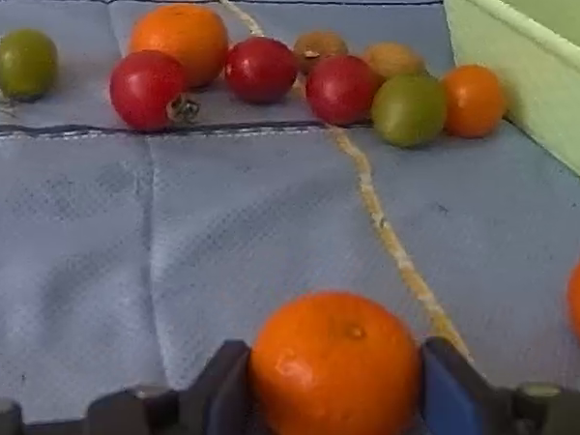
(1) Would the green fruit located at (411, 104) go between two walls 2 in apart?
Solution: yes
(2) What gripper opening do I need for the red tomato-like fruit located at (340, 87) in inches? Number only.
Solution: 1.0
